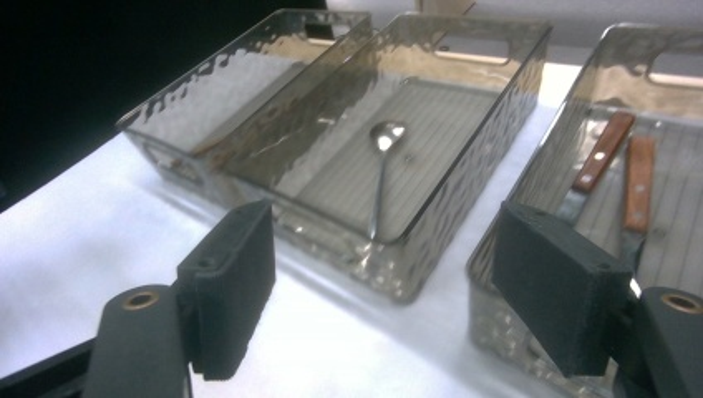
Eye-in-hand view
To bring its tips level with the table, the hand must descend 0.15 metres.
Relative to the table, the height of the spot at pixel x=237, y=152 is 0.06 metres.
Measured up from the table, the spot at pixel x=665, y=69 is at 0.04 metres.
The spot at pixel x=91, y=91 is 0.04 metres above the table.
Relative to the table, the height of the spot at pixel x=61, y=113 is 0.03 metres.
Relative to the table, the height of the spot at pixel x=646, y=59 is 0.05 metres.
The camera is 0.24 metres above the table.
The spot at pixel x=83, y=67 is 0.07 metres above the table.
